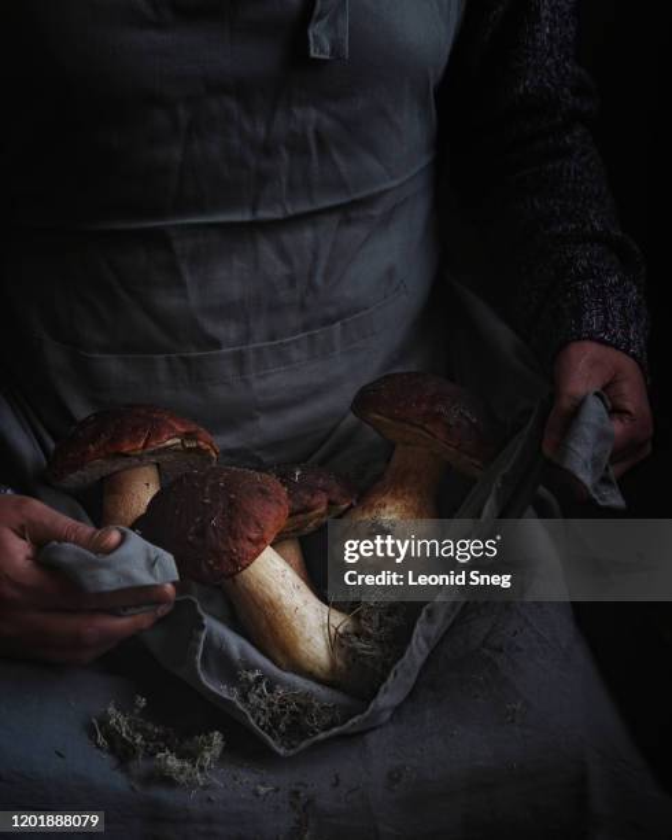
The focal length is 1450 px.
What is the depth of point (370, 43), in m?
1.23
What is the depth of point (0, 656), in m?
1.25
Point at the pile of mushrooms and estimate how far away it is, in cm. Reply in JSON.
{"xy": [272, 504], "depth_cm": 118.0}
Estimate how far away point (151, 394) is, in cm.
130.1
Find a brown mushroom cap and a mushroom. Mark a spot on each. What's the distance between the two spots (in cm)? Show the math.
Brown mushroom cap: pixel (129, 445), depth: about 119.7 cm
Mushroom: pixel (248, 566), depth: about 120.5 cm
Difference in the image plane: about 14.0 cm
Depth difference = 120.5 - 119.7 = 0.8 cm
Total distance = sqrt(difference in the image plane^2 + depth difference^2) = sqrt(14.0^2 + 0.8^2) = 14.0 cm
